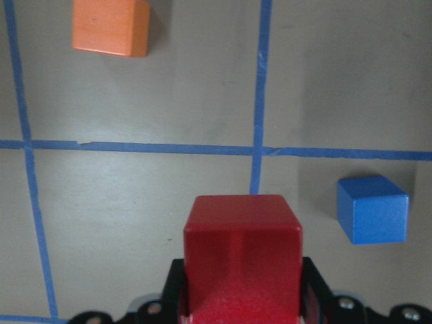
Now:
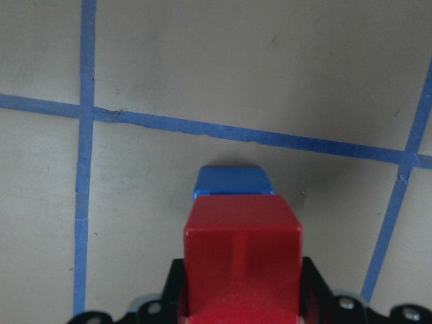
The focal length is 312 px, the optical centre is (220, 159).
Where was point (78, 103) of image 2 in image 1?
[252, 145]
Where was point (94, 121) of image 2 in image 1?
[262, 156]
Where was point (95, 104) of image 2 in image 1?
[263, 145]
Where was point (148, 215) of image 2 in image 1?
[300, 216]
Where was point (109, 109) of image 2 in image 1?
[273, 147]
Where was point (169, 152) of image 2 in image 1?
[315, 171]
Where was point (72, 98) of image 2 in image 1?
[248, 142]
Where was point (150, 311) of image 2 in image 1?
on the gripper
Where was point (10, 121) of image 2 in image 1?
[204, 162]
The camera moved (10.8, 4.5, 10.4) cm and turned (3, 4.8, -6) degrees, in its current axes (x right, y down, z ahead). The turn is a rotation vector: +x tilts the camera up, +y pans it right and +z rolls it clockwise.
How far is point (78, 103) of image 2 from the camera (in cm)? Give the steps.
Same point in image 1: (252, 145)
Lens distortion: small
Corrected for the turn = (252, 145) rotated by (-3, -4.8, 6) degrees = (226, 163)
Parallax in x = 226 - 78 = 148 px
Pixels from centre = 226 - 220 = 6 px
Depth = (focal length * move right - pixels from centre * move ahead) / parallax = (312 * 10.8 - 6 * 10.4) / 148 = (3369.6 - 62.4) / 148 = 3307.2 / 148 = 22.3 cm
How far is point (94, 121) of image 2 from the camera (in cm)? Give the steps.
Same point in image 1: (262, 156)
Lens distortion: small
Corrected for the turn = (262, 156) rotated by (-3, -4.8, 6) degrees = (235, 175)
Parallax in x = 235 - 94 = 141 px
Pixels from centre = 235 - 220 = 15 px
Depth = (focal length * move right - pixels from centre * move ahead) / parallax = (312 * 10.8 - 15 * 10.4) / 141 = (3369.6 - 156) / 141 = 3213.6 / 141 = 22.8 cm
